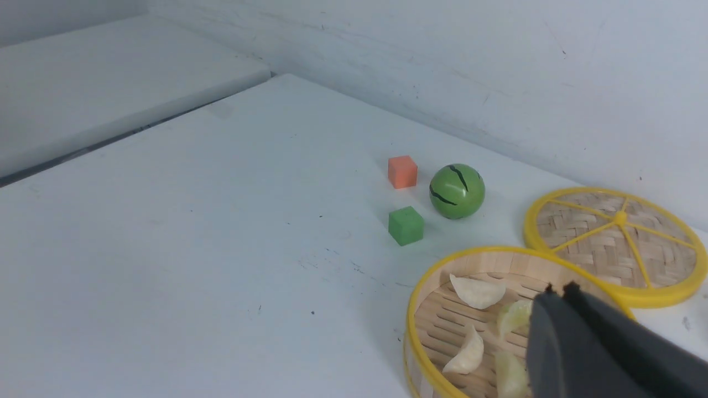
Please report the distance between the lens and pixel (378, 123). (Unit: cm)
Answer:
The camera is separated from pixel (378, 123) by 95.7 cm.
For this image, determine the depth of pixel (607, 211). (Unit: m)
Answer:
From the viewpoint of this photo, pixel (607, 211) is 0.670 m away.
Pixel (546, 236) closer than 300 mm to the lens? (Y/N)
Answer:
N
